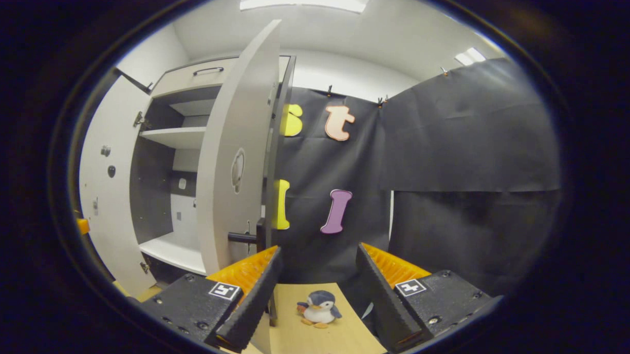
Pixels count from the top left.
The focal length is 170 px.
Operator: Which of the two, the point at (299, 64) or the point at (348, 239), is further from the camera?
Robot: The point at (299, 64).
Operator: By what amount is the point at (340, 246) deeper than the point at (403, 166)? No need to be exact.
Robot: 16 cm.
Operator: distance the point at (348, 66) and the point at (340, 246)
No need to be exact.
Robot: 206 cm.
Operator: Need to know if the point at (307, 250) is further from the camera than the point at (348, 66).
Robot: No.
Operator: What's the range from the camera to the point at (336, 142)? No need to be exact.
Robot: 94 cm.
